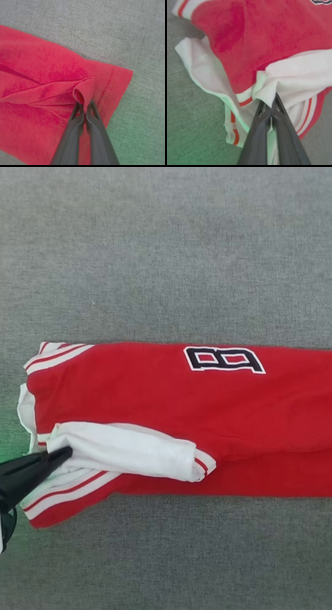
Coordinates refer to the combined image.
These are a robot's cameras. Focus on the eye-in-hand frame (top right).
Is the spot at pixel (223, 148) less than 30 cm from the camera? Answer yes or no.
yes

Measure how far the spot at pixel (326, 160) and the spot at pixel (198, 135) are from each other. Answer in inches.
7.0

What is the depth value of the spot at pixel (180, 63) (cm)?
11.3

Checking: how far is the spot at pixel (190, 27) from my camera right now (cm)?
11.9

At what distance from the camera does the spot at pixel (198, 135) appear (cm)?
11.0

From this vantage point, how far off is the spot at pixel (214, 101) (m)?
0.116

